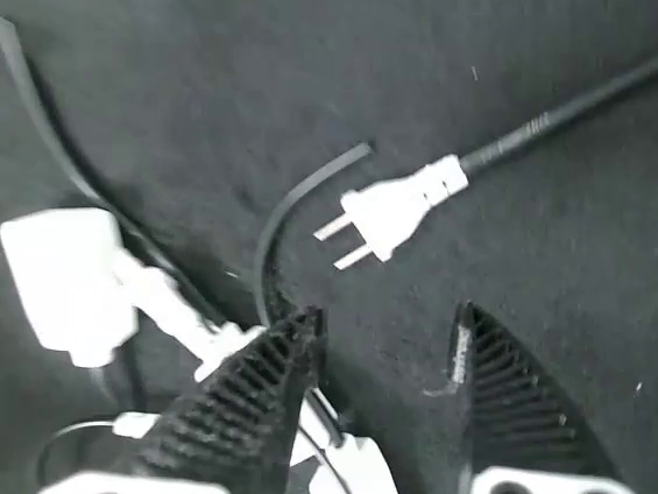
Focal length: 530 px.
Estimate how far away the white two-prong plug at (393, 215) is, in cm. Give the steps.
True size ≈ 2.2 cm
Edges: (382, 182), (403, 241)
Size in pixels = √((403 − 382)² + (241 − 182)²) = 63 px
Distance = focal length × true size / size in pixels = 530 × 2.2 / 63 = 18.5 cm
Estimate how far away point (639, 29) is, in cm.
16.0
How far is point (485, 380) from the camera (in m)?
0.102
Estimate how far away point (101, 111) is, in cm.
18.1
